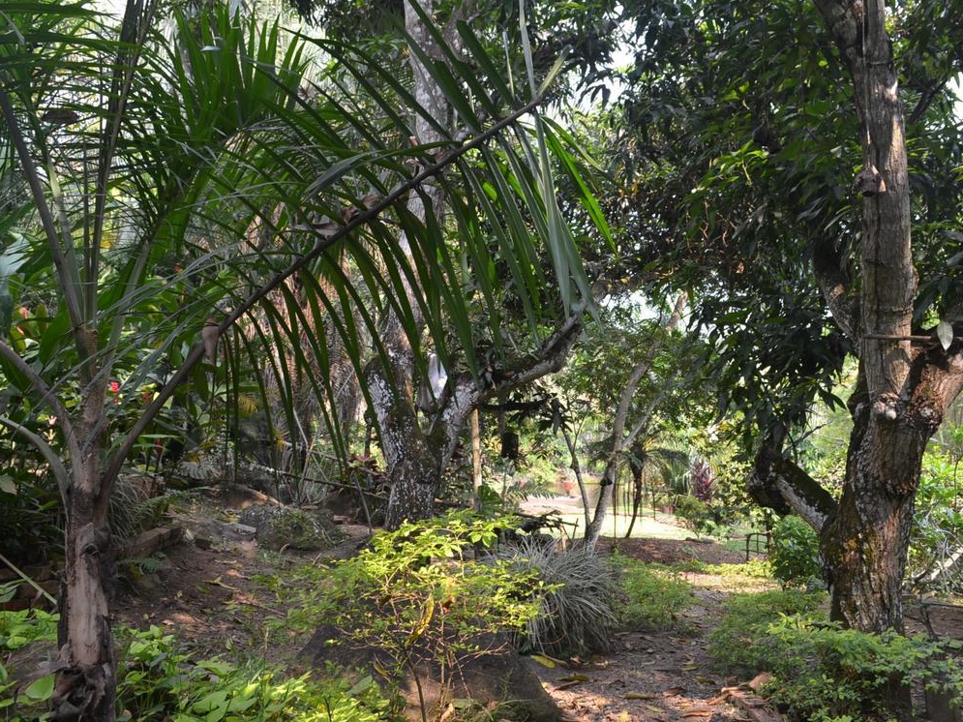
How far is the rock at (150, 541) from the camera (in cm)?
394.9
